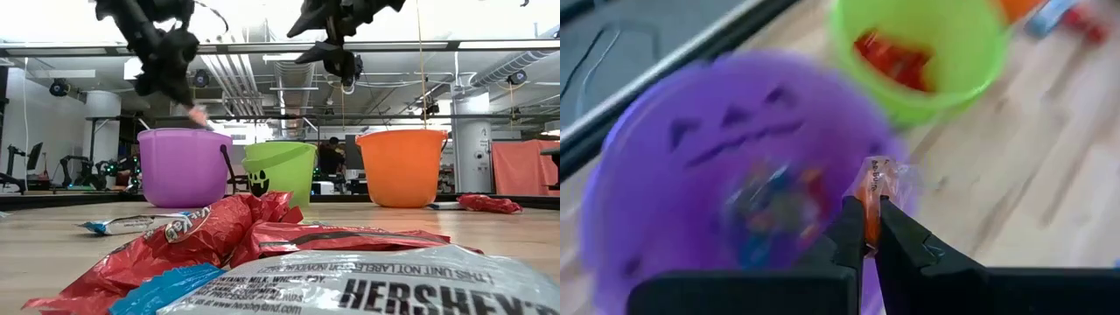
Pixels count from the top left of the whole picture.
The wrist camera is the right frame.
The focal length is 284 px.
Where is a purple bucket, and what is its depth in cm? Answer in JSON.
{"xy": [692, 176], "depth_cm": 23.1}
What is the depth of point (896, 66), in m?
0.309
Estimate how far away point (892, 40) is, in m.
0.316
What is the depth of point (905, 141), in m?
0.325
